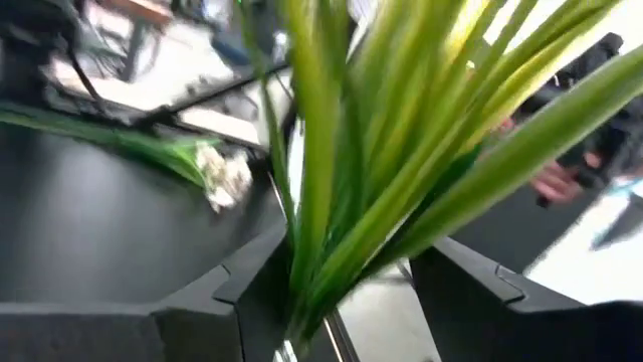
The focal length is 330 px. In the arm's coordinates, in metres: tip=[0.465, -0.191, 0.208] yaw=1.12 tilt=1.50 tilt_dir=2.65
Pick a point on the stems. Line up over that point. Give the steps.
Stems: pixel (332, 191)
Where the gripper would land: below the picture
Gap right in the picture ≈ -0.020 m
Gap up in the picture ≈ -0.021 m, after correcting for the viewing angle (in raw pixels, the point is above the landing spot)
Picture right, in the arm's axes = (cos(yaw), sin(yaw)) = (cos(1.12), sin(1.12)) = (0.436, 0.900)
Picture up, in the arm's axes = (-sin(yaw), cos(yaw)) = (-0.900, 0.436)
Move = gap right * picture right + gap up * picture up = -0.020 * (0.436, 0.900) + (-0.021) * (-0.900, 0.436) = (0.010, -0.027) m
New position = tip + move = (0.465, -0.191) + (0.010, -0.027) = (0.475, -0.218) m
Distance to move = sqrt(0.010^2 + (-0.027)^2) = 0.029 m
Lined up to begin with (within 0.02 m)? 0.029 >= 0.02, so no
